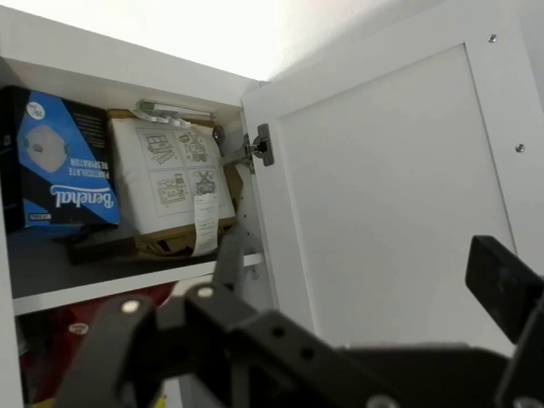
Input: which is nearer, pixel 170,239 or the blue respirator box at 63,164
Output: The blue respirator box at 63,164
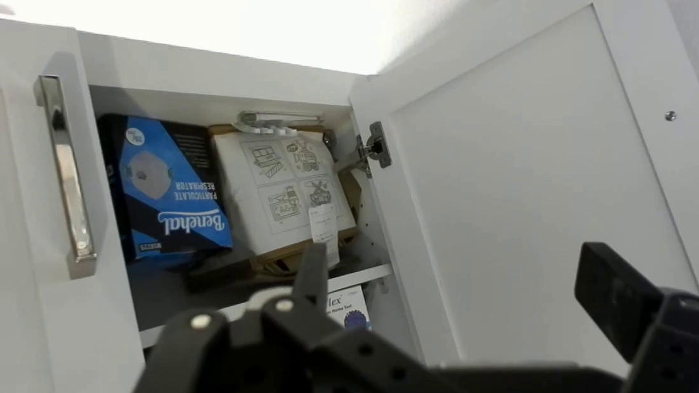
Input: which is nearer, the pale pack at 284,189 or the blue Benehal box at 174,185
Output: The blue Benehal box
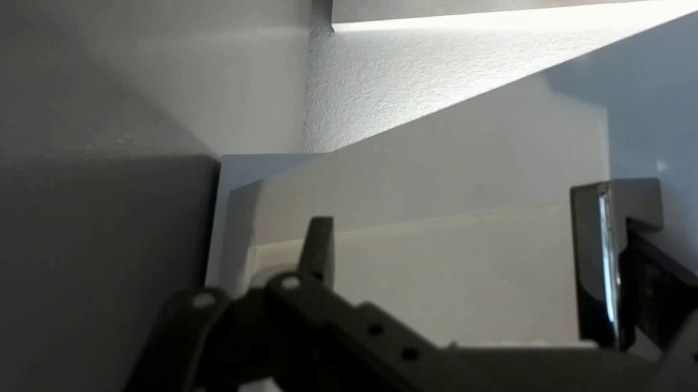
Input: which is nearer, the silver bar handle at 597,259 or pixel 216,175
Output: The silver bar handle at 597,259
